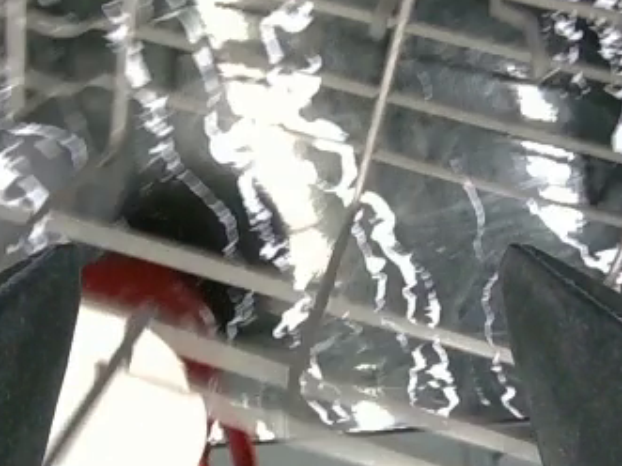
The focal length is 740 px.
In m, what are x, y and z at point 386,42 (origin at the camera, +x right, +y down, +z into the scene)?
(0.032, -0.081, 0.308)

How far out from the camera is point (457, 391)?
39.0 cm

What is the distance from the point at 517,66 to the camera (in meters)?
0.302

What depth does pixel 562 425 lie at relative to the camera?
120 millimetres

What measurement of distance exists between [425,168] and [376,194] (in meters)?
0.027

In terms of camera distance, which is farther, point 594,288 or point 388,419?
point 388,419

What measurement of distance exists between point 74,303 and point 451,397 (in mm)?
280

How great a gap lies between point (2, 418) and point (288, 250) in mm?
260

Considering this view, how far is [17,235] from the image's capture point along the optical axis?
40.4 centimetres

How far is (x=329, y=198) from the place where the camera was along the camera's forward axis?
13.83 inches

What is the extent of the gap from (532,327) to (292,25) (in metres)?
0.216

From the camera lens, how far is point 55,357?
0.450ft

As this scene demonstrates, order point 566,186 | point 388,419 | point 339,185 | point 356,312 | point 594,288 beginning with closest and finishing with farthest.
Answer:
point 594,288
point 566,186
point 339,185
point 356,312
point 388,419

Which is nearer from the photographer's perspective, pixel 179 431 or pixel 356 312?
pixel 179 431

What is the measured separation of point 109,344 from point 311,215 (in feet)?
0.362

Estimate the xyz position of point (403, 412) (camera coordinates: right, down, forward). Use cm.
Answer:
(4.9, 9.5, 40.4)

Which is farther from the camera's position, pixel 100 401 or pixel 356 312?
pixel 356 312

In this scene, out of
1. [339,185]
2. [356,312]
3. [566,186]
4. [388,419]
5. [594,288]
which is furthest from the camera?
[388,419]

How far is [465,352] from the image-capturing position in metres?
0.377

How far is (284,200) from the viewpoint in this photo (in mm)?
357

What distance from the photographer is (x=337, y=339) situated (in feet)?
1.281

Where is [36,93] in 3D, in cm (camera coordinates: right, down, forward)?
(-13.6, -7.0, 35.8)

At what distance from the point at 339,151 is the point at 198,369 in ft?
0.381
